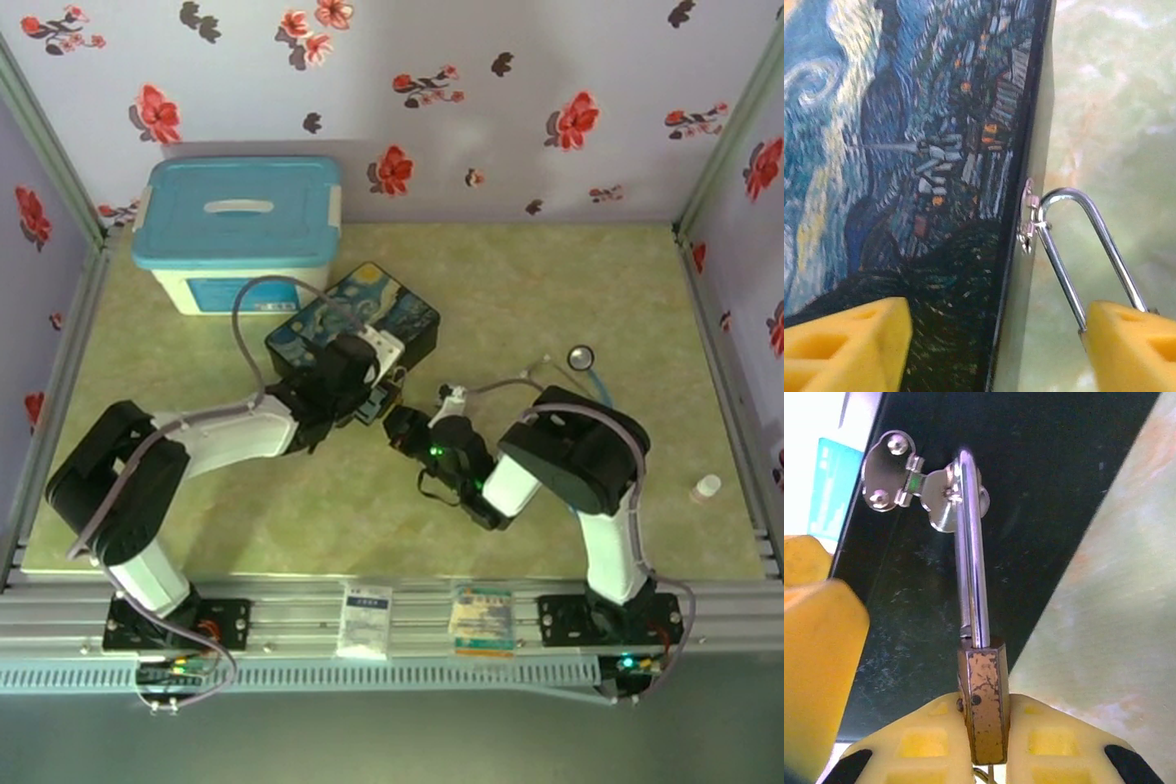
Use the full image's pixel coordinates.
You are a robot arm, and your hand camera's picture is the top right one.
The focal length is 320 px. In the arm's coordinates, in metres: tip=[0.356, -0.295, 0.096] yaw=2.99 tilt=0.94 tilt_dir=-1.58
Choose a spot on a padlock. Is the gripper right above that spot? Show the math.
Padlock: at (1114, 255)
Going straight down, the gripper lands at: (996, 296)
Error right in the picture ≈ 0.046 m
Error up in the picture ≈ 0.028 m
Picture right, in the arm's axes = (cos(yaw), sin(yaw)) = (cos(2.99), sin(2.99)) = (-0.989, 0.151)
Picture up, in the arm's axes = (-sin(yaw), cos(yaw)) = (-0.151, -0.989)
Move = error right · picture right + error up · picture up = 0.046 · (-0.989, 0.151) + 0.028 · (-0.151, -0.989) = (-0.050, -0.021) m
New position = tip + move = (0.356, -0.295) + (-0.050, -0.021) = (0.306, -0.316) m
Length of the move = √((-0.050)² + (-0.021)²) = 0.054 m
Lined up (within 0.02 m)? 0.054 ≥ 0.02, so no
